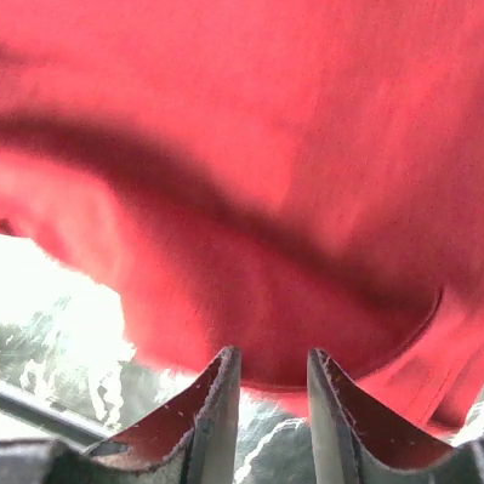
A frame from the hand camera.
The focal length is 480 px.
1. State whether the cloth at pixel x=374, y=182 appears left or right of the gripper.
right
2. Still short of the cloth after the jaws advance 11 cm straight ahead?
no
